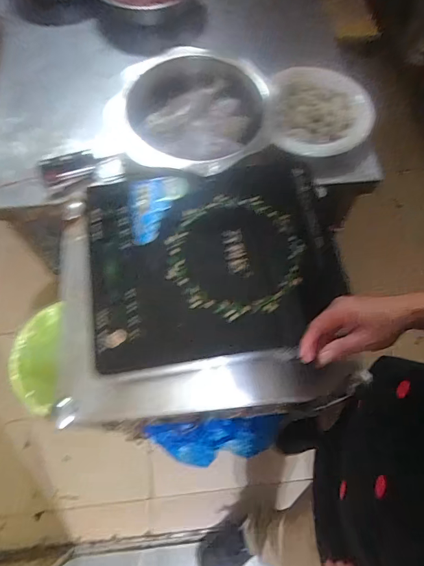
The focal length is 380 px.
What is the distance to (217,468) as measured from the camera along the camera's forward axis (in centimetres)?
125.9

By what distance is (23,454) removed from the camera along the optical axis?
1262 millimetres

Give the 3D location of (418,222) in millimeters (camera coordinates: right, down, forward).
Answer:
(893, -259, 1646)

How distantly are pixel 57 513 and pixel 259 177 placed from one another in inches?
45.71

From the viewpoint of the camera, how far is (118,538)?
115.7 centimetres

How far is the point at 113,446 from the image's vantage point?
129.9 centimetres

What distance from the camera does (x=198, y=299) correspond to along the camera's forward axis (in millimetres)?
561

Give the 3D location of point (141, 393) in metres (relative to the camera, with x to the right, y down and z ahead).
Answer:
(-0.109, 0.170, 0.589)

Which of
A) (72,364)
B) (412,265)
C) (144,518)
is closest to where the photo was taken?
(72,364)

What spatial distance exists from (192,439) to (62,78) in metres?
0.996

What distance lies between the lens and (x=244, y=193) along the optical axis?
667mm

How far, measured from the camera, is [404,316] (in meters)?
0.435

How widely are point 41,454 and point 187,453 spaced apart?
20.10 inches

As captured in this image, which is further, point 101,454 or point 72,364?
point 101,454

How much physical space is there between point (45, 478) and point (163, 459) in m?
0.374

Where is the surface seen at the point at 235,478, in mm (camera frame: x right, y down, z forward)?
(77, 639, 1244)

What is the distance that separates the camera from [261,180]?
66.8cm

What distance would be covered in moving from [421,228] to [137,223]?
4.743 ft

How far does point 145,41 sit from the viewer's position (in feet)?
3.097

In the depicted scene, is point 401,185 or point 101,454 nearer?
point 101,454

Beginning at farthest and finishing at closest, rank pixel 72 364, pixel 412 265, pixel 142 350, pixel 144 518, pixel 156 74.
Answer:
1. pixel 412 265
2. pixel 144 518
3. pixel 156 74
4. pixel 72 364
5. pixel 142 350

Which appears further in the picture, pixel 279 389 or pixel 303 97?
pixel 303 97

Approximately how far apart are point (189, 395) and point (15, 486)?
98.6cm
